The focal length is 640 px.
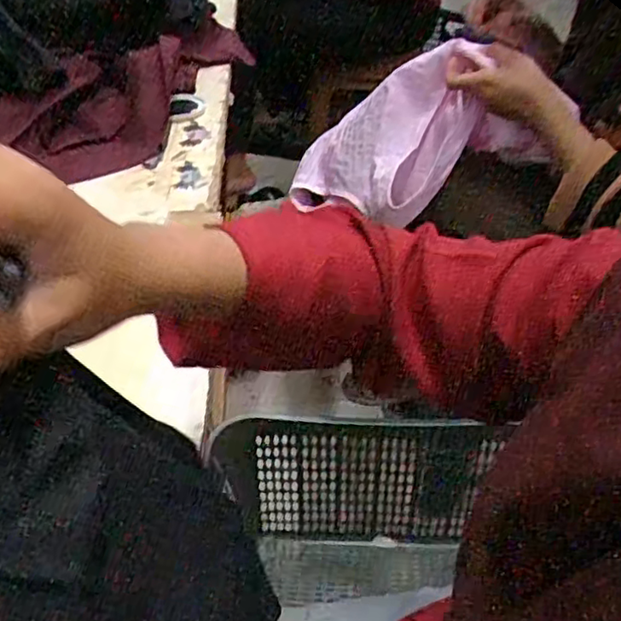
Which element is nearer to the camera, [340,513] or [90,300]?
[90,300]

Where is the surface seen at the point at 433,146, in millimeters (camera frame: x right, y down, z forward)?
(166, -222, 868)

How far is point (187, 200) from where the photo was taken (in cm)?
71.0

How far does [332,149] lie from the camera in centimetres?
100.9

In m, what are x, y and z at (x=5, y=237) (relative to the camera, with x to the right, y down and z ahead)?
(-0.090, -0.022, 0.189)

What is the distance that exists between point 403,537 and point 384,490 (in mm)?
118

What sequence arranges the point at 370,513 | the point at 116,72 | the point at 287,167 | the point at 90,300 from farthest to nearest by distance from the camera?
the point at 287,167 → the point at 370,513 → the point at 116,72 → the point at 90,300

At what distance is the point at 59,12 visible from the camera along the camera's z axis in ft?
2.730

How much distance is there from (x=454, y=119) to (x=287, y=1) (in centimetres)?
28.3

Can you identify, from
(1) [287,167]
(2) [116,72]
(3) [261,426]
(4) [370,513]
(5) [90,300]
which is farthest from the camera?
(1) [287,167]

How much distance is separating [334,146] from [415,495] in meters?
0.618

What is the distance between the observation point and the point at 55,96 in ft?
2.650

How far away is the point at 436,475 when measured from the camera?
111.4 centimetres

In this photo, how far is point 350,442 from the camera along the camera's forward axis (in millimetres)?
1070

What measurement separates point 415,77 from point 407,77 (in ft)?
0.041

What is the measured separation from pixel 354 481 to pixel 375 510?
8.4 centimetres

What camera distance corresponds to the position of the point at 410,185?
878 millimetres

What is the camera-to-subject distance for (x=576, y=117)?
80.1 cm

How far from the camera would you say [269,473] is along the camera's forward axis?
3.643 ft

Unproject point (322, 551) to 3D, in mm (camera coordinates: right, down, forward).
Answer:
(21, 441, 1176)

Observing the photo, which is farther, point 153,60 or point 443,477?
point 443,477

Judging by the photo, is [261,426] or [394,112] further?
[261,426]

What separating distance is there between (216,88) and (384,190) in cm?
28.0
